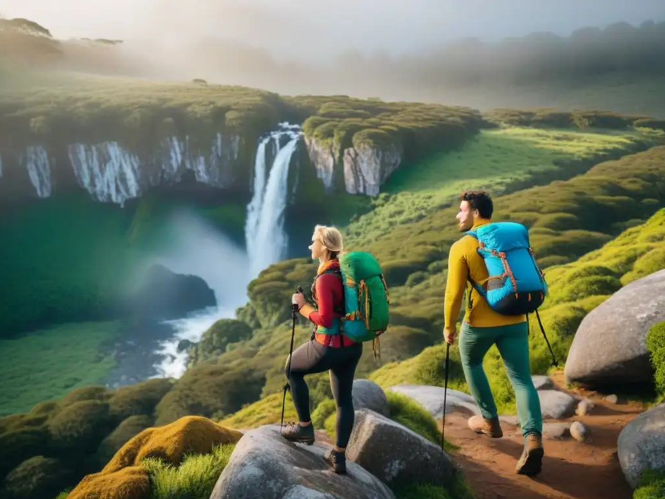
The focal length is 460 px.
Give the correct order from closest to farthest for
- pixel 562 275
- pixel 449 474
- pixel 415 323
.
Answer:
1. pixel 449 474
2. pixel 562 275
3. pixel 415 323

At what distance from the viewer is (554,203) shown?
158 ft

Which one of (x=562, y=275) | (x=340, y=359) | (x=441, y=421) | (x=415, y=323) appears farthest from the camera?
(x=415, y=323)

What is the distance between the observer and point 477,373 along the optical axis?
6.73 m

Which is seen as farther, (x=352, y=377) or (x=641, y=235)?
(x=641, y=235)

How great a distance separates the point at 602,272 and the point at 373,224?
5007 centimetres

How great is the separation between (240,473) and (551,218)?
4514 centimetres

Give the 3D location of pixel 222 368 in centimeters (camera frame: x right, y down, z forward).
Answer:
(-862, 929, 3566)

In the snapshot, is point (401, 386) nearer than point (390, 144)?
Yes

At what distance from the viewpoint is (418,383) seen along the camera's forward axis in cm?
1429

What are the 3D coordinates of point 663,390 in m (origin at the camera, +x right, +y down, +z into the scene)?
(5.89, 2.52, 8.11)

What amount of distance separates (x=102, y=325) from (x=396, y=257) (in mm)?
40113

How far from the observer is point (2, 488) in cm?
2656

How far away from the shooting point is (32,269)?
66.4 meters

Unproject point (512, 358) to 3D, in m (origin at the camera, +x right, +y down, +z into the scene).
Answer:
(2.49, 1.51, 6.31)

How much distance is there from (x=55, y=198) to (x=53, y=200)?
20.5 inches

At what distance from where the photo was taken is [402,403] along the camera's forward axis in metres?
8.53

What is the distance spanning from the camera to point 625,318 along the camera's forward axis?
28.6 ft

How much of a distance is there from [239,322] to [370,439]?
46.8 m

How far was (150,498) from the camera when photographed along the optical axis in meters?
5.47

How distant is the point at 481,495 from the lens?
6330 millimetres

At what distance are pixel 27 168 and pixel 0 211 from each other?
8107mm

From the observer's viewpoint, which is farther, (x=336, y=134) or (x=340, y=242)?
(x=336, y=134)
